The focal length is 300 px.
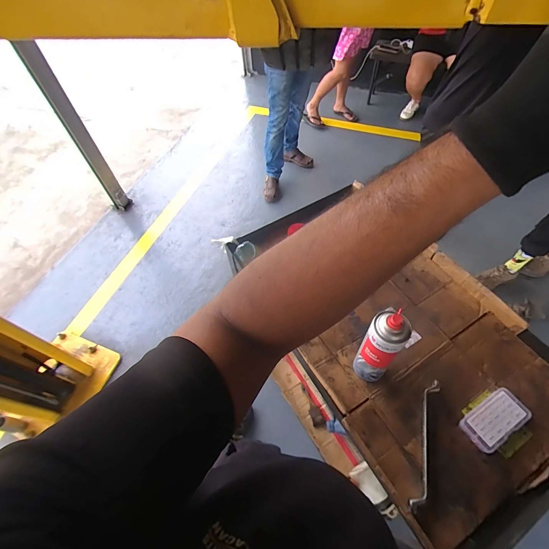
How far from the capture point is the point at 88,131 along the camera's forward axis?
2.158 meters

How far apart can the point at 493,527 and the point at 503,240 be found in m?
1.760

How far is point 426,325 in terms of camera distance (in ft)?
2.310

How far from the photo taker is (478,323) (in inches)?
27.56

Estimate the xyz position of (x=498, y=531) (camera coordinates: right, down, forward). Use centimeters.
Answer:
(37.6, 43.0, 50.3)

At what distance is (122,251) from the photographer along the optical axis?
2059mm

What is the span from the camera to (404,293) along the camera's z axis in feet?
2.502

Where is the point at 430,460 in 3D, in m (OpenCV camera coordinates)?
(0.289, 0.346, 0.558)

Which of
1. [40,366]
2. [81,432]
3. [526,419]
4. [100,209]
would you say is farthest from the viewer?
[100,209]

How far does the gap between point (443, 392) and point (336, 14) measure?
2.189ft

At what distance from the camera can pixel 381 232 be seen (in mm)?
197

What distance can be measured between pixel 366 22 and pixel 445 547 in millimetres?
749

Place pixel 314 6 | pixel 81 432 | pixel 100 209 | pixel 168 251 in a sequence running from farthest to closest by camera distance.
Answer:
pixel 100 209
pixel 168 251
pixel 314 6
pixel 81 432

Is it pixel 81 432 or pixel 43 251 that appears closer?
pixel 81 432

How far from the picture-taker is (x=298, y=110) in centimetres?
215.7

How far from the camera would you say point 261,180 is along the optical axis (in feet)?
7.616

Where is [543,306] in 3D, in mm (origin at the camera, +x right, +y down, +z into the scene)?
(1373, 162, 1533)

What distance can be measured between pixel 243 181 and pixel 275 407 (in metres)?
1.677

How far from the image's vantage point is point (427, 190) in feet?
0.585

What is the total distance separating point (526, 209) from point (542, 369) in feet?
4.832

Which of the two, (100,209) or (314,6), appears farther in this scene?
(100,209)

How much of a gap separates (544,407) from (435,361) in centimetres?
21.0

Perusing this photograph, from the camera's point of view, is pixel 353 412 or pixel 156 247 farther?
pixel 156 247
